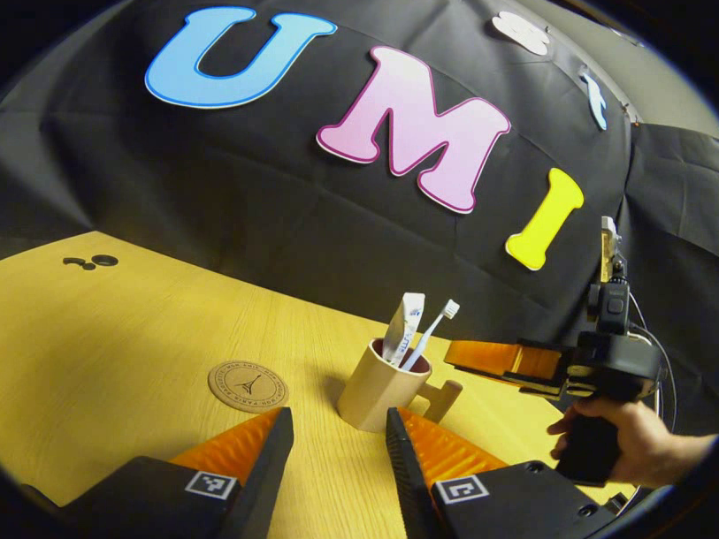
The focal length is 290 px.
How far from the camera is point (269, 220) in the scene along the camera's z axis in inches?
19.64

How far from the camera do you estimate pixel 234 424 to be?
0.20m

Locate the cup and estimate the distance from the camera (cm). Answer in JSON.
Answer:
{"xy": [380, 393], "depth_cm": 25.6}

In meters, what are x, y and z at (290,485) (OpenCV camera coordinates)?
(-0.053, 0.195, 0.159)

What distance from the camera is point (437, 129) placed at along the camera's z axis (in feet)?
1.56

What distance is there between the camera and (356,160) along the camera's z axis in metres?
0.47

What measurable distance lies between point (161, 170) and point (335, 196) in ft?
1.11

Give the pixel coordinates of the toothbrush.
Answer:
(431, 332)

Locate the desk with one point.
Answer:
(72, 351)

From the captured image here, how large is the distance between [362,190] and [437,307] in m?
0.36

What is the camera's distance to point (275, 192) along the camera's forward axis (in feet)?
1.56

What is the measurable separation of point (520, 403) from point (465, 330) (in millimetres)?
278

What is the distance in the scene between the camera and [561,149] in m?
0.54

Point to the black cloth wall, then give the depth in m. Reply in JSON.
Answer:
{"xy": [240, 201], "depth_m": 0.469}

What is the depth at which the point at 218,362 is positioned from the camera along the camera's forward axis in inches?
11.16

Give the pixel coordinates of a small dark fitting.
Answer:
[92,262]

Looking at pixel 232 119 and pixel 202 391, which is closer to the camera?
pixel 202 391

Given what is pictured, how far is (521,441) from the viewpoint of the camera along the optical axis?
32.6 cm

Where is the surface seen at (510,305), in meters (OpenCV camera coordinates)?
(0.418, 0.105, 0.698)

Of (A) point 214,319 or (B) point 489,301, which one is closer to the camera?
(A) point 214,319

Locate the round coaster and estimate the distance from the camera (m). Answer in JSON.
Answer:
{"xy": [248, 387], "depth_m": 0.263}

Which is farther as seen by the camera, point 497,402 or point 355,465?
point 497,402

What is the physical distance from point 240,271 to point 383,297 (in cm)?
31.4
